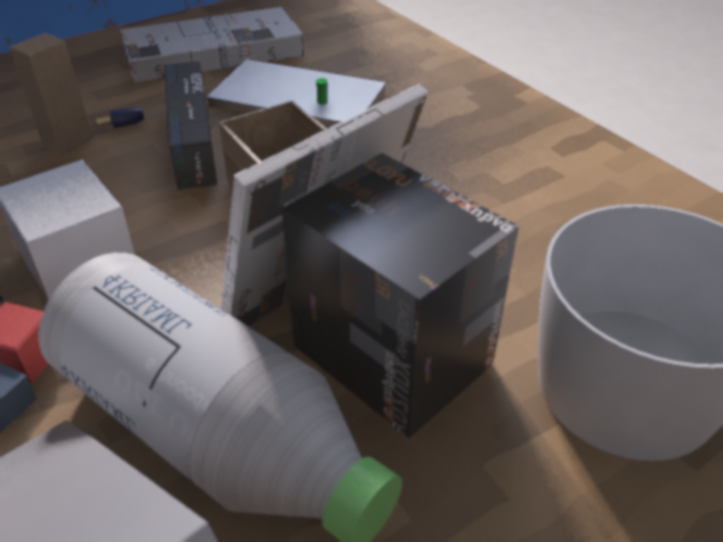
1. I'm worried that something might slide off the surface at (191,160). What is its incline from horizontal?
90°.
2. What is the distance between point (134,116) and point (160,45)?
3.6 inches.
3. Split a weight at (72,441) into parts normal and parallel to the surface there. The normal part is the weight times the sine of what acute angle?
56°.
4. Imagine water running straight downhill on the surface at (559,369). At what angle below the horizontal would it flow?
83°.
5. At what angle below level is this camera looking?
42°.
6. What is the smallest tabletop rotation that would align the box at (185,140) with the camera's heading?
13°.
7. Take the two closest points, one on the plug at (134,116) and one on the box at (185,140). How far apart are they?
0.7 inches.
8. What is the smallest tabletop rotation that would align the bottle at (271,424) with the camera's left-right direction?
39°.
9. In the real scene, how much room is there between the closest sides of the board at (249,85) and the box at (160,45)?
0.2 inches.
